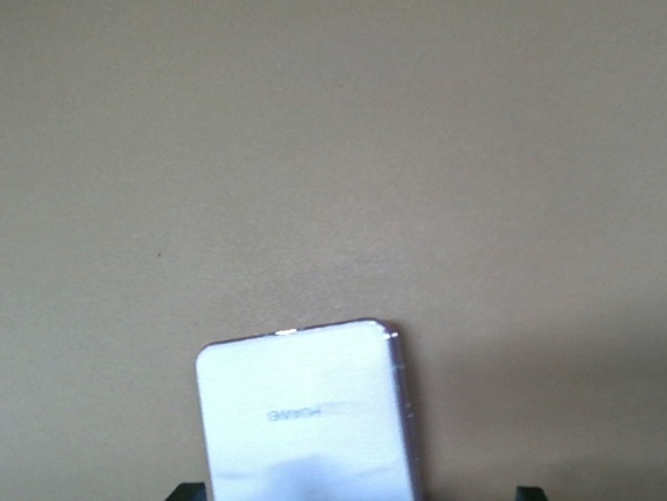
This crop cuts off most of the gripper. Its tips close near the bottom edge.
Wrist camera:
the phone lateral side relative to the gripper ... Left.
tool tip to the phone along axis ... 2.5 centimetres.
